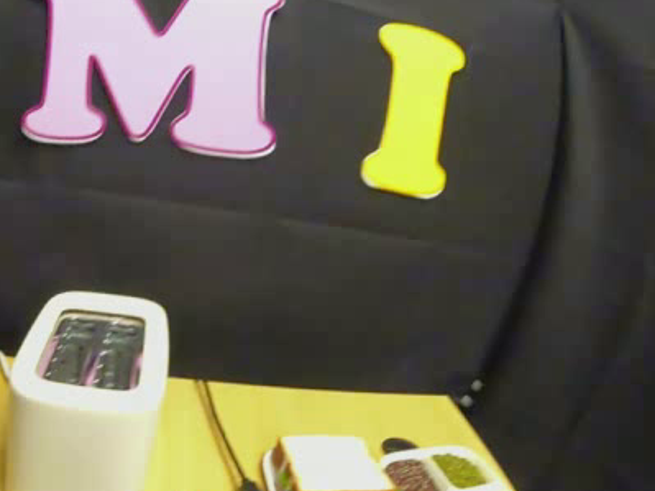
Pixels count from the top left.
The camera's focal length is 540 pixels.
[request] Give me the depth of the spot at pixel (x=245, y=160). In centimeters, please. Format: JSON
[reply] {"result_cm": 78.1}
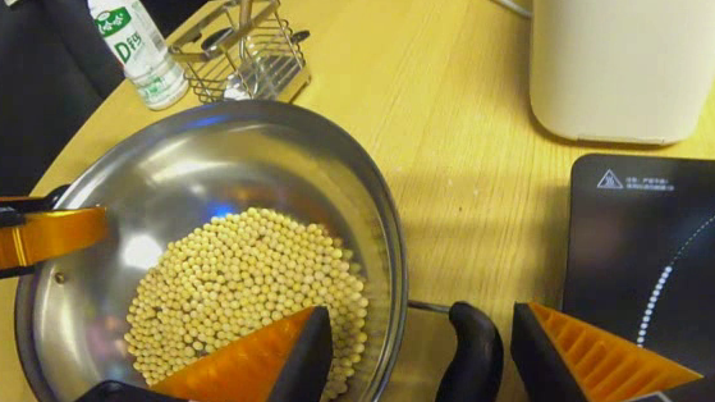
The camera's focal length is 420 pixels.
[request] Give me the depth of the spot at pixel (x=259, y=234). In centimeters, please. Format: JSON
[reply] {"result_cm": 26.0}
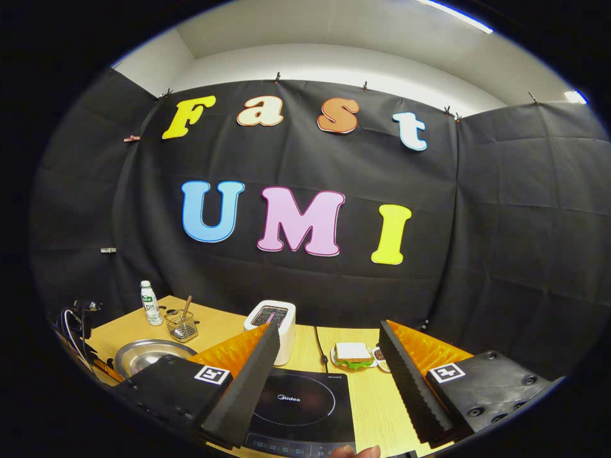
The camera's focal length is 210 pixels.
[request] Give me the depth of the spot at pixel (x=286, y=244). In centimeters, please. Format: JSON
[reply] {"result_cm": 90.3}
